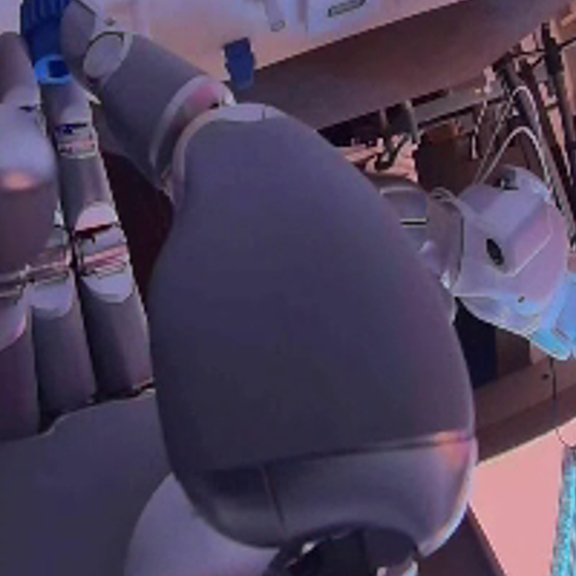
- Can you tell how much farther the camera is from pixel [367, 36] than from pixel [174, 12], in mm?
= 125
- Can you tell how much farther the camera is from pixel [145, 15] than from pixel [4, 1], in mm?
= 55
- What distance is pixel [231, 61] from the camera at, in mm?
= 229
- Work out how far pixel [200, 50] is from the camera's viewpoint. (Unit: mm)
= 224
